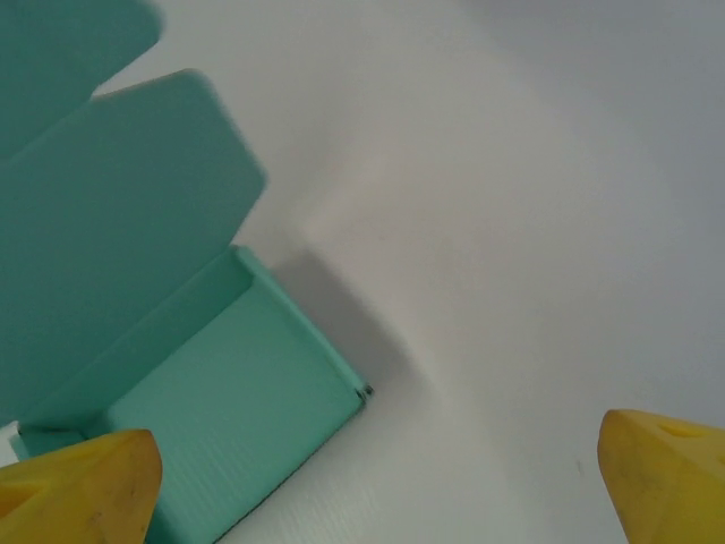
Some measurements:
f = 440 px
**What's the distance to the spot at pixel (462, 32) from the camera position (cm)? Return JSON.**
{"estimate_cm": 32.7}

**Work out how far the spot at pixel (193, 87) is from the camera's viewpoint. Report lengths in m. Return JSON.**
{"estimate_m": 0.156}

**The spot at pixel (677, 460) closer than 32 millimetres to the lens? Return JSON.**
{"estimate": false}

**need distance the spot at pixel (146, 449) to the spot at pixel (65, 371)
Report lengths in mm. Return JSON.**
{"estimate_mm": 149}

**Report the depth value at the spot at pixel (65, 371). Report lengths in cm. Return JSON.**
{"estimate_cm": 20.6}

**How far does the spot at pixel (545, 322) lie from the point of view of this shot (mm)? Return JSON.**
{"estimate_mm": 254}

